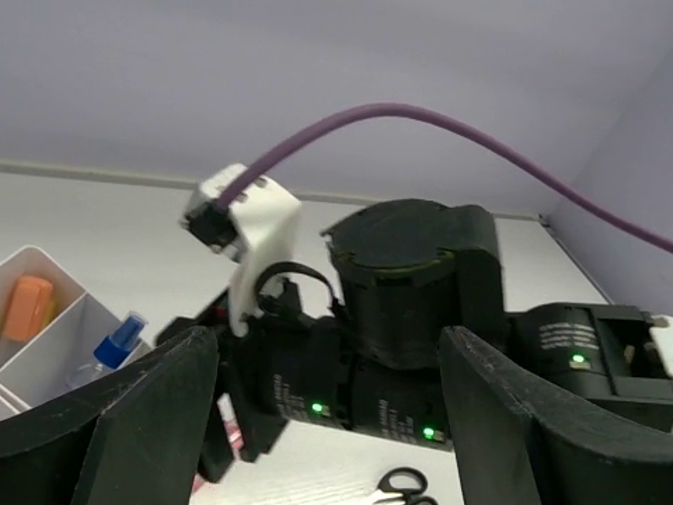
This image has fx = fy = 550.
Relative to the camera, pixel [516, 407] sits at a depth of 3.4 inches.
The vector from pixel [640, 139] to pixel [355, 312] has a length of 35.4 inches.
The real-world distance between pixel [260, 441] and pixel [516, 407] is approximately 9.0 inches.
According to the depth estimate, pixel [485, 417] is 4.0 inches from the camera.
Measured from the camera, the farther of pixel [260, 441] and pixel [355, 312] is pixel [260, 441].
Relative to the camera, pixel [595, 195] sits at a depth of 39.4 inches.
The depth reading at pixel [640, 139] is 36.6 inches.
